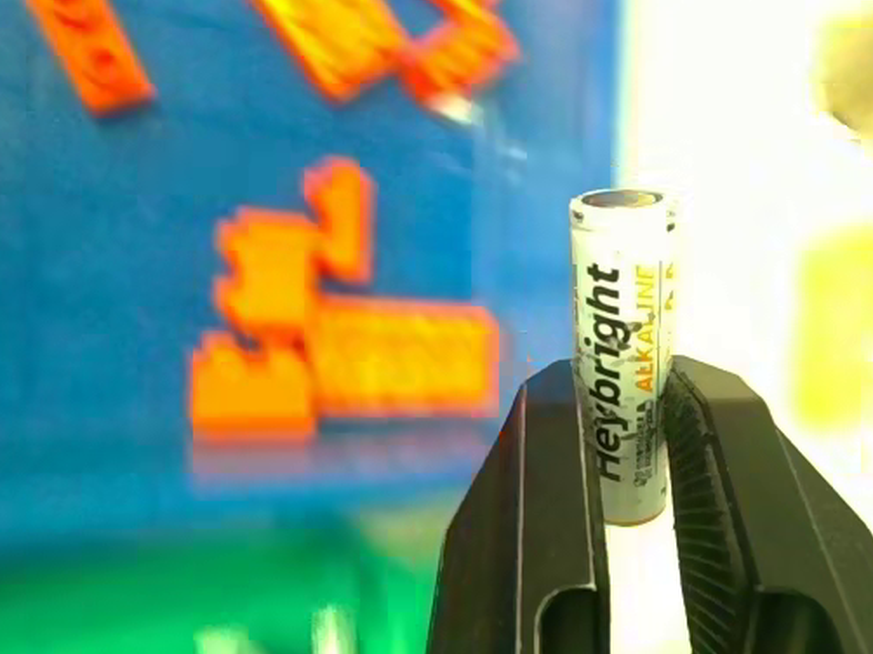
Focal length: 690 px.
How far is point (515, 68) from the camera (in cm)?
23.8
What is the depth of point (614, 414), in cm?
9.1
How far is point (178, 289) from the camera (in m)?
0.182
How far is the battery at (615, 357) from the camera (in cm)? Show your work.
Physical size ≈ 1.2 cm
Edges: (576, 357), (672, 357)
Size in pixels = 672 - 576 = 96 px
Depth = focal length × physical size / size in pixels = 690 × 1.2 / 96 = 8.6 cm
